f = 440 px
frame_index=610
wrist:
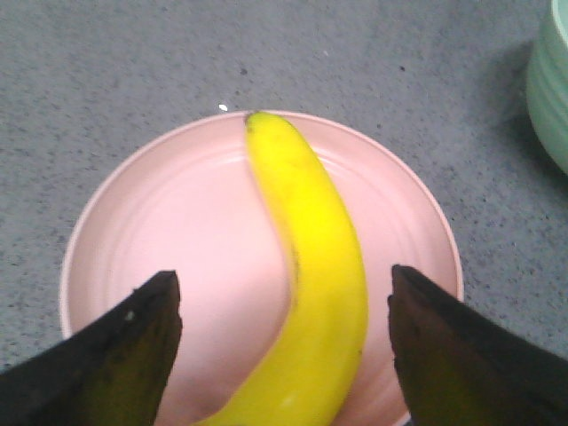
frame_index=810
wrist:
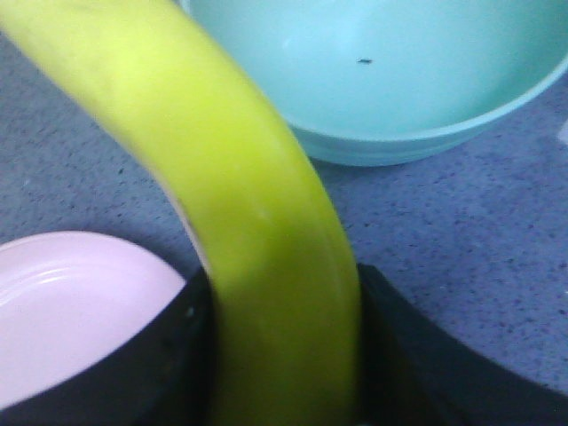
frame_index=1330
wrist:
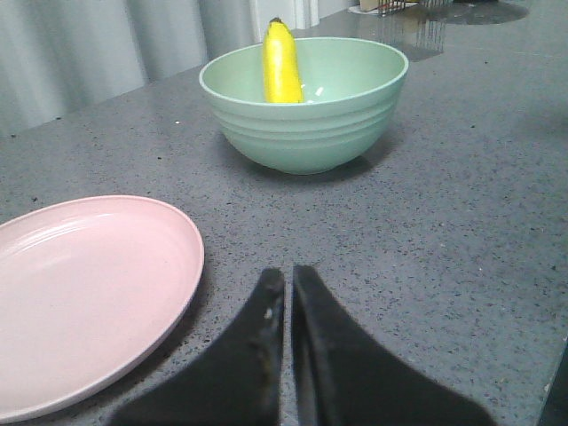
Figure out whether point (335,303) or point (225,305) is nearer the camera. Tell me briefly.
It's point (335,303).
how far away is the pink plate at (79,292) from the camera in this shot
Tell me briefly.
I'd say 315 mm.
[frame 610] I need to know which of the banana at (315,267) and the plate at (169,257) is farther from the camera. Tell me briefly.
It's the plate.
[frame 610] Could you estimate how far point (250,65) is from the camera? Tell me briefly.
Point (250,65) sits about 340 mm away.
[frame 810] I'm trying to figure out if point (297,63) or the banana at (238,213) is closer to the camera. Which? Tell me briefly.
The banana at (238,213) is closer to the camera.
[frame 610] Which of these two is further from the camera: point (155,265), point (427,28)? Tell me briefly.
The farther one is point (427,28).
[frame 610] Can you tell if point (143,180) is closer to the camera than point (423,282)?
No
